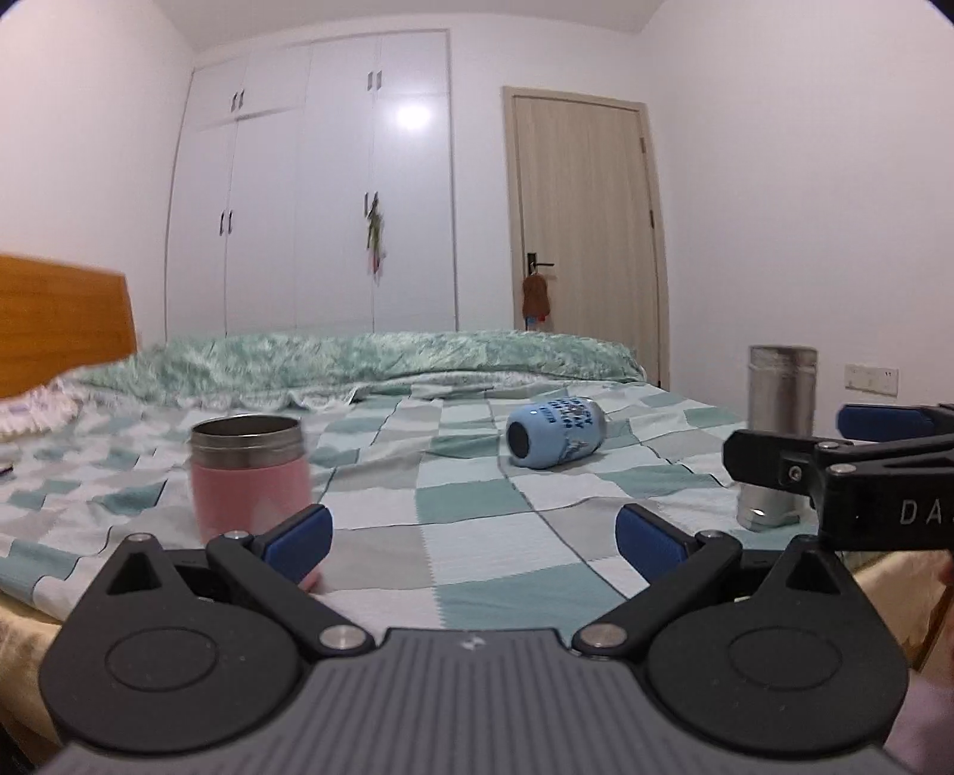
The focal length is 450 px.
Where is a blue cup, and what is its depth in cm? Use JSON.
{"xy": [555, 433], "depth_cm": 51.6}
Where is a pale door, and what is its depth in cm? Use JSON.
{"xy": [588, 227], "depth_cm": 226.1}
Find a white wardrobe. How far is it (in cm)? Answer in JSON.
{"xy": [310, 197], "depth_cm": 207.9}
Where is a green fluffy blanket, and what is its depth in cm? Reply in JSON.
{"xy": [382, 358], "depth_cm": 113.7}
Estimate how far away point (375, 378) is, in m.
1.097
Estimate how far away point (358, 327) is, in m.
2.200
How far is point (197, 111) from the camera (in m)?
1.898
